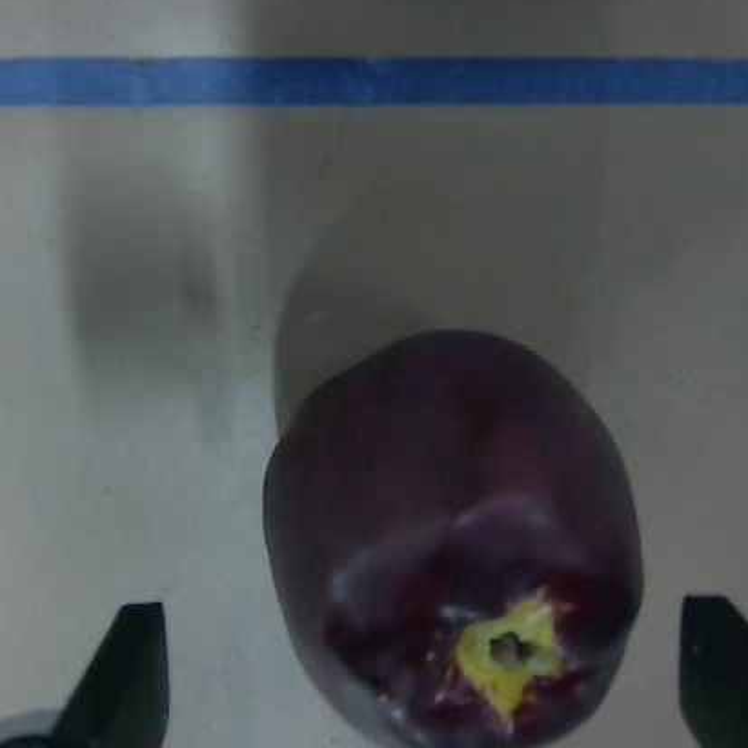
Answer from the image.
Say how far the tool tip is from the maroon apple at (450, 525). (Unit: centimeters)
2.9 centimeters
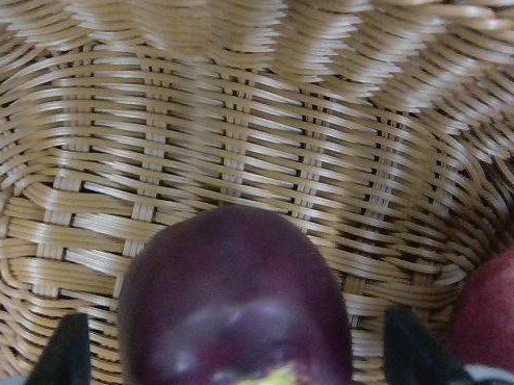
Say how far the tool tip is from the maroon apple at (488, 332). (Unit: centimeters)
9.0 centimeters
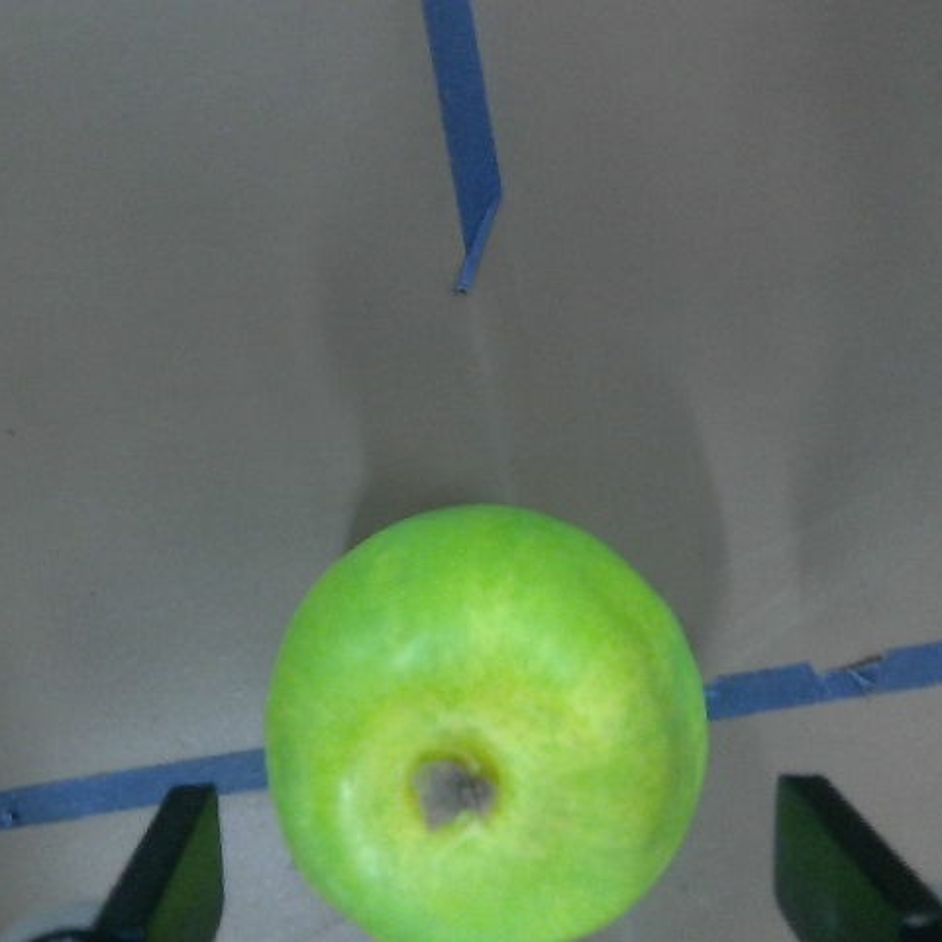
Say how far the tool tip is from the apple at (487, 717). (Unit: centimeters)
2.7 centimeters
